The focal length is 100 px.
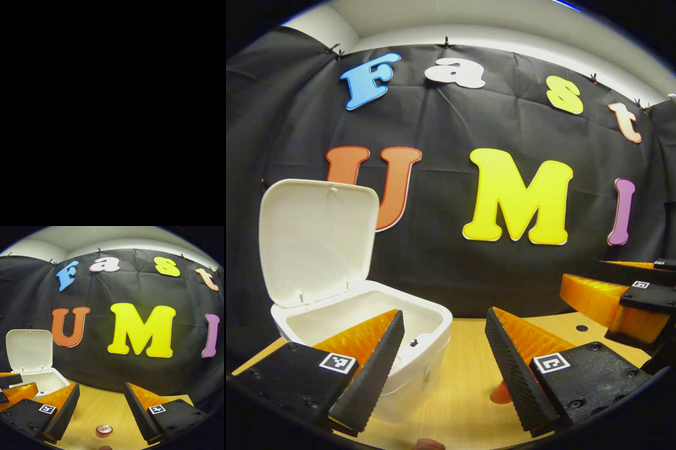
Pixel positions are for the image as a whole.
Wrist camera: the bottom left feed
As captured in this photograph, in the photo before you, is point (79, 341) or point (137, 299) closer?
point (137, 299)

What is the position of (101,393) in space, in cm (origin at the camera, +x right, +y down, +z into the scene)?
(-6.4, 43.1, 57.6)

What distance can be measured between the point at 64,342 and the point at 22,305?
739mm

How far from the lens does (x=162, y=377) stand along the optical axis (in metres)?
0.478

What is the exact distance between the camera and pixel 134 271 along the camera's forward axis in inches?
20.96

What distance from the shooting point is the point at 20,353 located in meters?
0.256

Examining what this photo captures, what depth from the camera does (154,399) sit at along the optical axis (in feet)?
0.284

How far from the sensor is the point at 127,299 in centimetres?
52.5

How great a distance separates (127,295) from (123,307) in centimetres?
9.8

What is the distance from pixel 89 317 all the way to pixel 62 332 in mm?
245

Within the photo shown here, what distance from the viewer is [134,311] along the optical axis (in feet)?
1.677

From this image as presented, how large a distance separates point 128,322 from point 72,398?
476 mm

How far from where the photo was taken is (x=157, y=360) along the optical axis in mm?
482

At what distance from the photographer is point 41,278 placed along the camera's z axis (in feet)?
2.388

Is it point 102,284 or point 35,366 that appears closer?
point 35,366

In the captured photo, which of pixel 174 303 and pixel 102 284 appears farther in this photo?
pixel 102 284

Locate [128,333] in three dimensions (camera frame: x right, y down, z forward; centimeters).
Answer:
(8.8, -2.9, 51.6)

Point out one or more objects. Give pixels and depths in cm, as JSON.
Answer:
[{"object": "table", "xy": [101, 409], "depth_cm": 41.5}]
